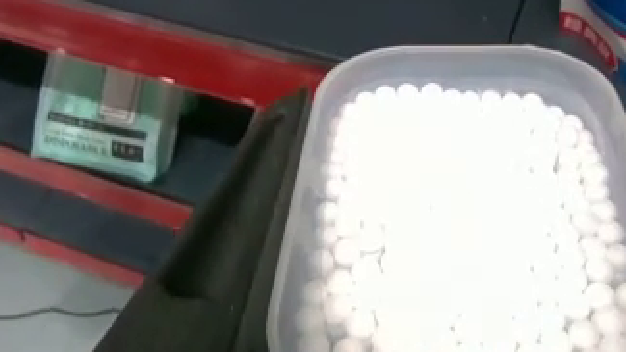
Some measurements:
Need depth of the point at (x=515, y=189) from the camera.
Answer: approx. 104mm
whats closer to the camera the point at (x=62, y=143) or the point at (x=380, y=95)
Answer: the point at (x=380, y=95)
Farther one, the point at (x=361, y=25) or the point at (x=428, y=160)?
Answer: the point at (x=361, y=25)
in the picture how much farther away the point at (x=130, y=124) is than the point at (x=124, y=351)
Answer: approx. 766mm
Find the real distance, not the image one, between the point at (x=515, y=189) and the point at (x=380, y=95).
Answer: approx. 30mm
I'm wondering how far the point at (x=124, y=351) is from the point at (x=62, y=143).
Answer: approx. 859mm
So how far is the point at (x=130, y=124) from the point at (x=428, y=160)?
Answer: approx. 779mm
